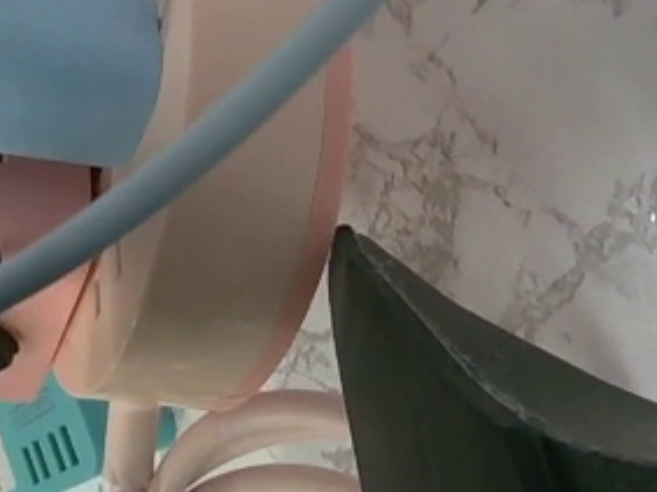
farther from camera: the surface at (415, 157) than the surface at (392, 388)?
Yes
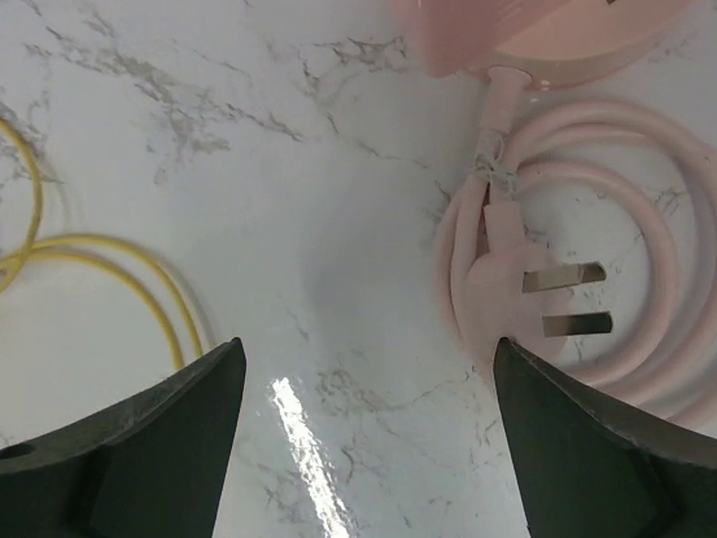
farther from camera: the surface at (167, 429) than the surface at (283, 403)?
No
